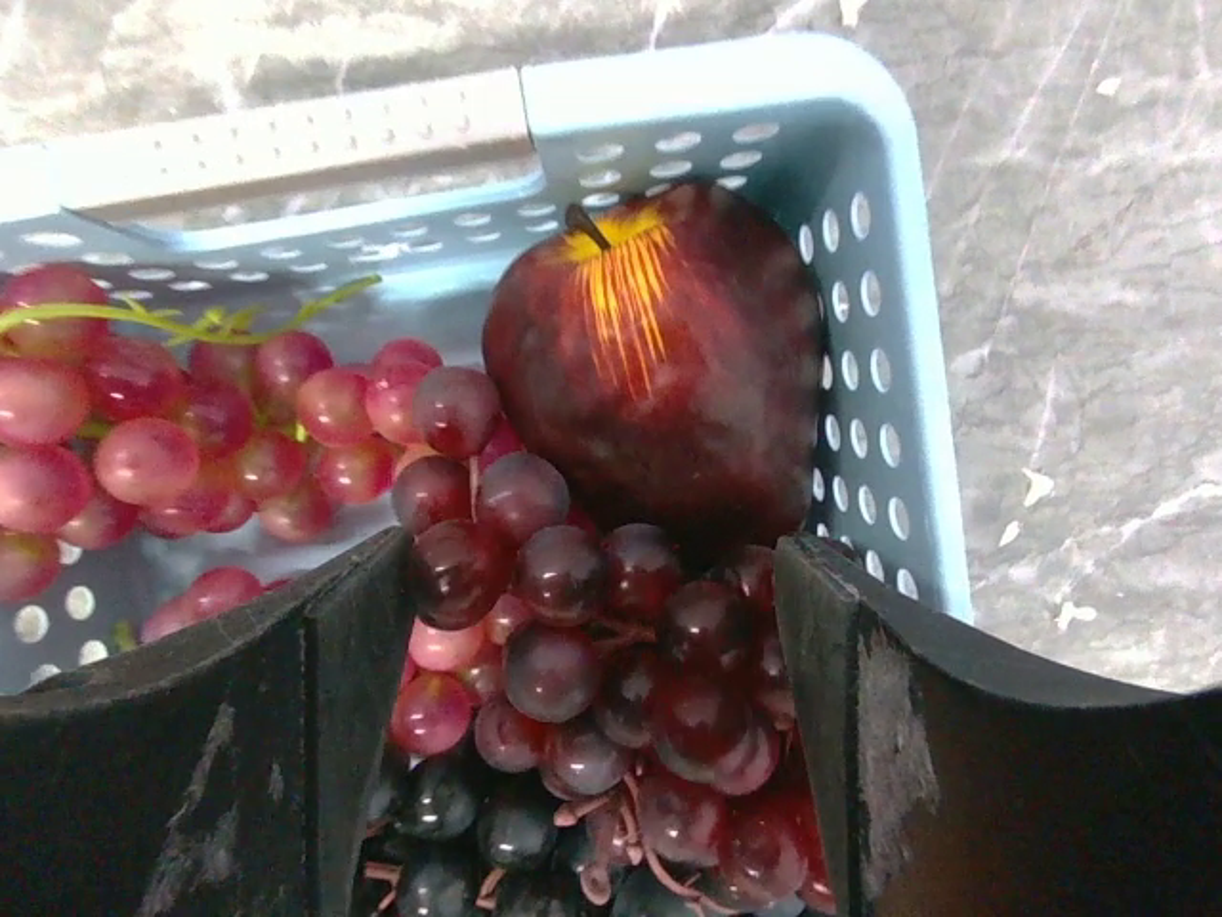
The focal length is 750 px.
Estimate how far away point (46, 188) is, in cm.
12.4
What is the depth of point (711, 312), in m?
0.138
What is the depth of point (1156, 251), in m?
0.216
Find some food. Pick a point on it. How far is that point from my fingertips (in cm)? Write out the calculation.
Where the fingertips would meet: pixel (609, 538), depth ~ 14.9 cm
Food: pixel (655, 371), depth ~ 13.8 cm
Forward = object depth - fingertip depth = 13.8 - 14.9 = -1.1 cm
Right of the fingertips ~ 0.9 cm
Down from the fingertips ~ -3.2 cm
Total distance = sqrt(forward**2 + right**2 + down**2) = sqrt((-1.1)**2 + 0.9**2 + (-3.2)**2) = 3.5 cm
